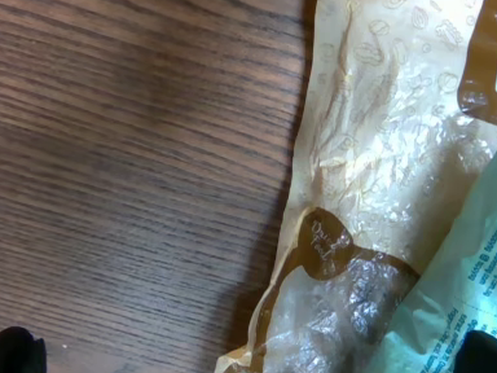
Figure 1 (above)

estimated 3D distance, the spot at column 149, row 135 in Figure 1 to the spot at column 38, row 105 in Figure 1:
4.0 cm.
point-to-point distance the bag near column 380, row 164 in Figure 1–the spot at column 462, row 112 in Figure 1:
2.5 cm.
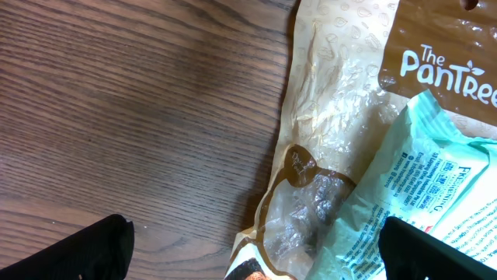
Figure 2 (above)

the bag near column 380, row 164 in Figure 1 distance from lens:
12.1 cm.
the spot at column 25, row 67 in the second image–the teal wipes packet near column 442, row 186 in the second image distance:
21.8 cm.
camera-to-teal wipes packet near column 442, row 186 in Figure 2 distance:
9.1 cm.
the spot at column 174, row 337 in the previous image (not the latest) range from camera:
17.3 cm.
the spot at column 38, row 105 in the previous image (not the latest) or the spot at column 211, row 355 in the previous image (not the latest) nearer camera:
The spot at column 38, row 105 in the previous image (not the latest).
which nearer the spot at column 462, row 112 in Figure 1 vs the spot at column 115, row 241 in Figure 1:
The spot at column 462, row 112 in Figure 1.
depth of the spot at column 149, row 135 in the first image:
14.8 cm.
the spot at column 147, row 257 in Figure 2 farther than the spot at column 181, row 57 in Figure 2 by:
5.1 cm.
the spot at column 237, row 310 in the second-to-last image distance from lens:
16.9 cm.
